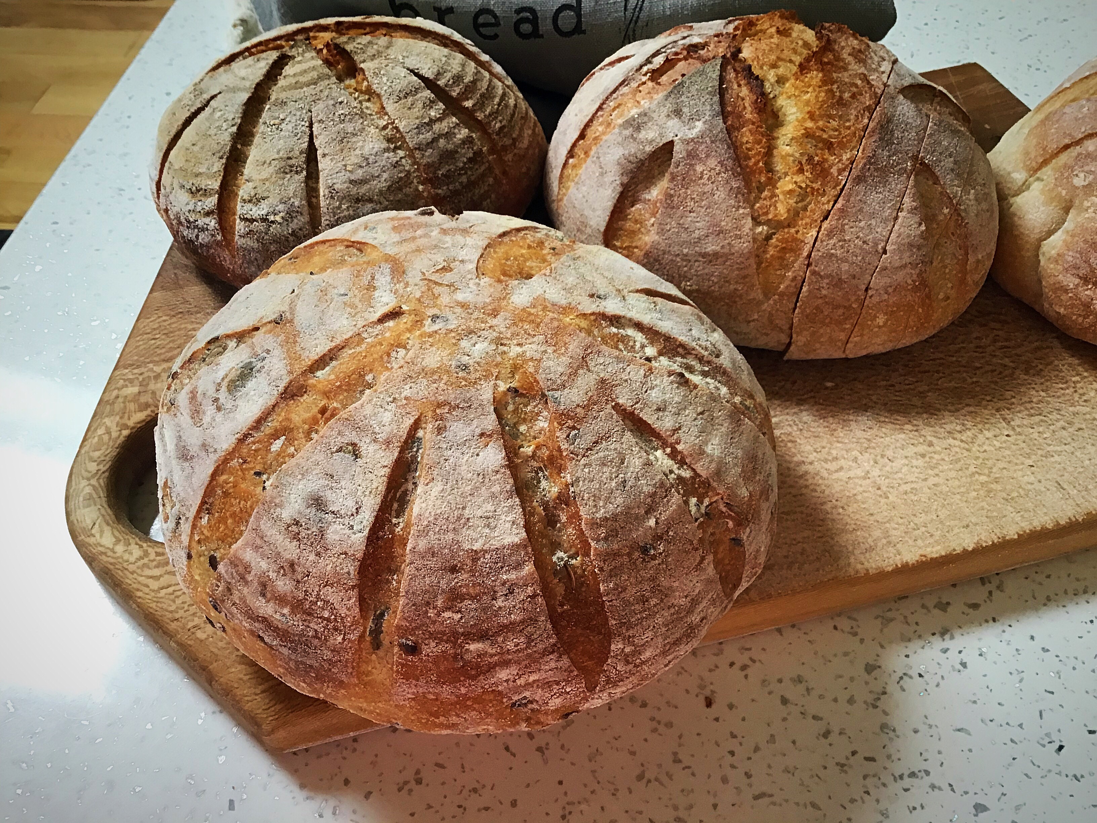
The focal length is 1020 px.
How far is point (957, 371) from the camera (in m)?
0.49
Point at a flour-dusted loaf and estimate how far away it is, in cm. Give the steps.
Pixel: (463, 472)
Opposite edges: (156, 445), (775, 490)
Span in the image = sqrt((775 - 156)^2 + (490 - 445)^2) = 621 px
Real span: about 22.0 cm
Distance from the camera = focal length * real span / span in the image = 1020 * 22.0 / 621 = 36.1 cm
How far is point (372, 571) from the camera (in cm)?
34.7
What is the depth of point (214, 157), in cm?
46.8
